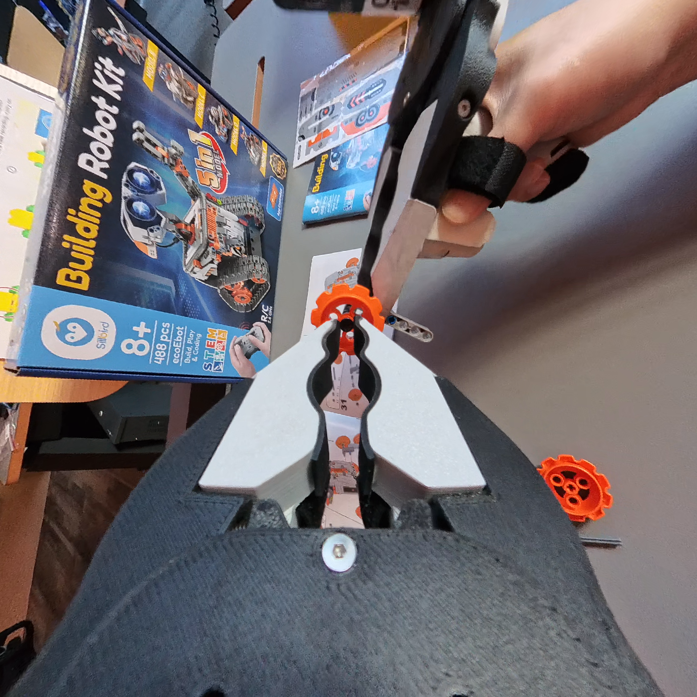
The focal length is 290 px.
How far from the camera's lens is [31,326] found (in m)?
0.21

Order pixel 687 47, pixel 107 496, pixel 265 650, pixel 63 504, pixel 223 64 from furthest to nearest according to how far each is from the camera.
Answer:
1. pixel 63 504
2. pixel 107 496
3. pixel 223 64
4. pixel 687 47
5. pixel 265 650

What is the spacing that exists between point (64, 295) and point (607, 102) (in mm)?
357

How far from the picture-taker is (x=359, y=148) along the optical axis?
1.131 ft

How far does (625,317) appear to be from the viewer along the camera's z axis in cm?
19.4

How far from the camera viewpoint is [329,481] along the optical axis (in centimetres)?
29.9

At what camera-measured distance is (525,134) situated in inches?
5.37

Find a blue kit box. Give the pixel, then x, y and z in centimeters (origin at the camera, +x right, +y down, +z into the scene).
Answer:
[151,211], at (-18.3, -12.7, 27.2)

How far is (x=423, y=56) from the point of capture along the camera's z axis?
141 mm

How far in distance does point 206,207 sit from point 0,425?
5.167 feet

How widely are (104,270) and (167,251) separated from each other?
0.06 m

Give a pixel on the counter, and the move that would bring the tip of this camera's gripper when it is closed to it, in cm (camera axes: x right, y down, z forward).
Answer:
(565, 339), offset (15.7, 0.8, 5.8)

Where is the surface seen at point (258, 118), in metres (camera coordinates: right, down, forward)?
(-0.149, -0.381, 0.485)

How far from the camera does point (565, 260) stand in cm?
21.7

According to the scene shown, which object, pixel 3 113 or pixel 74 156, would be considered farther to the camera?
pixel 3 113

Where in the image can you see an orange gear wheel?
(347, 315)

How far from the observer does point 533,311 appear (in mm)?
225

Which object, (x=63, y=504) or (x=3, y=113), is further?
(x=63, y=504)

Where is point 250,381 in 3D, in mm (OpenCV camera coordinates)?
(-32, 11, 95)

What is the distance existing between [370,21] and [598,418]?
19.80 inches
